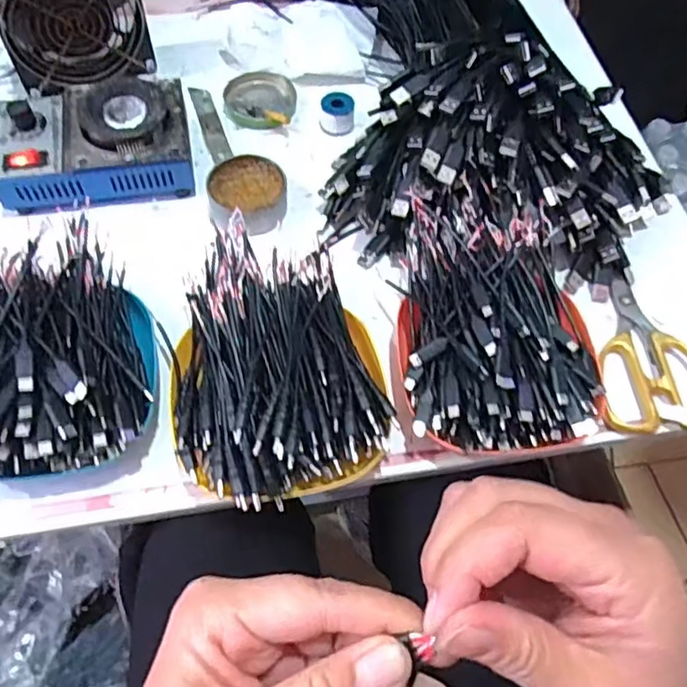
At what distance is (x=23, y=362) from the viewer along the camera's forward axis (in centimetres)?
37.5

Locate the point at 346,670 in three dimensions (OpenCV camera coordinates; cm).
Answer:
(0.1, 10.2, 19.3)

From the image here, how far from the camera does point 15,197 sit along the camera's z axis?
1.580 feet

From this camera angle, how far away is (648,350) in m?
0.466

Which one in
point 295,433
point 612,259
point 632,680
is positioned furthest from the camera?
point 612,259

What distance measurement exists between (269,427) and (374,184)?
22.9 cm

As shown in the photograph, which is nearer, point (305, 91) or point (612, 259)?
point (612, 259)

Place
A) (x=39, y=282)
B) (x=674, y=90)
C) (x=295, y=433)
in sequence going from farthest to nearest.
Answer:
(x=674, y=90), (x=39, y=282), (x=295, y=433)

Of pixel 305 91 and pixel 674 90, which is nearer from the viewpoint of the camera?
pixel 305 91

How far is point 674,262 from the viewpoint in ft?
1.682

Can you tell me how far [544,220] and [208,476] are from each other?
0.979 feet

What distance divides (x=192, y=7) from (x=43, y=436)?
0.485 m

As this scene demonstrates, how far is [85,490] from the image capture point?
399 millimetres

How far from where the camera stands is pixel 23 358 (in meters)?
0.377

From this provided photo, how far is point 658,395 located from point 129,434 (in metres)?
0.362

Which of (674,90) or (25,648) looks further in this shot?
(674,90)

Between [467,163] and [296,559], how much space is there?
0.318 metres

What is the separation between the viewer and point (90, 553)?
1.955 ft

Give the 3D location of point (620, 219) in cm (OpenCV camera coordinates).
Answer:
(21.2, -9.5, 47.5)

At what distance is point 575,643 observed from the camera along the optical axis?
8.00 inches

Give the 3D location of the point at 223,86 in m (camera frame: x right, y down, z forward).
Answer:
(-0.114, -0.243, 0.587)

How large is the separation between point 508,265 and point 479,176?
0.290 ft

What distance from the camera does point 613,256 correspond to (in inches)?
19.05
